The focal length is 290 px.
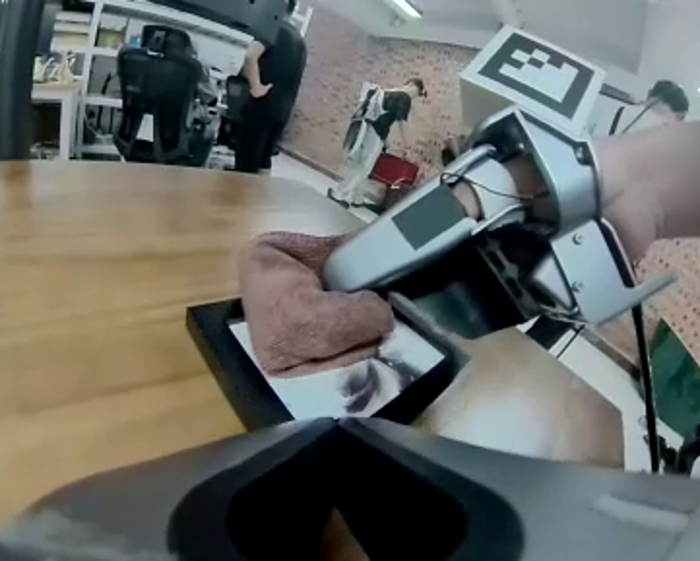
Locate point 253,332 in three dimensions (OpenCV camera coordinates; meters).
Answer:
(-0.047, 0.026, 0.139)

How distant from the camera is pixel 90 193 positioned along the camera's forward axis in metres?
0.222

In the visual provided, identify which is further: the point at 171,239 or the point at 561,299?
the point at 171,239

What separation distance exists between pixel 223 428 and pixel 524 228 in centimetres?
17.6

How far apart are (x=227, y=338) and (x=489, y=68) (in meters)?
0.191

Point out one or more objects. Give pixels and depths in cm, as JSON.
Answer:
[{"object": "cloth", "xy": [311, 303], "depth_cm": 13.8}]

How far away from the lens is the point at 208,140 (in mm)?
1899

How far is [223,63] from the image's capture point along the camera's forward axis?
2515 millimetres

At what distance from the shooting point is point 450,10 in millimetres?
2684

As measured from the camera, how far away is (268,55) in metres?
1.436

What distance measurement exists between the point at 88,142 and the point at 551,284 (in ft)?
10.991

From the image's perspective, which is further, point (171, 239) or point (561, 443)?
point (171, 239)

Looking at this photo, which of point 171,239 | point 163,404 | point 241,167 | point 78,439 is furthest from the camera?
point 241,167

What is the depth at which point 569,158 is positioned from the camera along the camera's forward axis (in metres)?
0.110

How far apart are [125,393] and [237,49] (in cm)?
371.7

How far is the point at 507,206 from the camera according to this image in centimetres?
12.9

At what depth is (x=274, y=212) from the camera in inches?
13.64

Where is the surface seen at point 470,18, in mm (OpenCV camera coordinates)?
(1492, -3052, 2654)
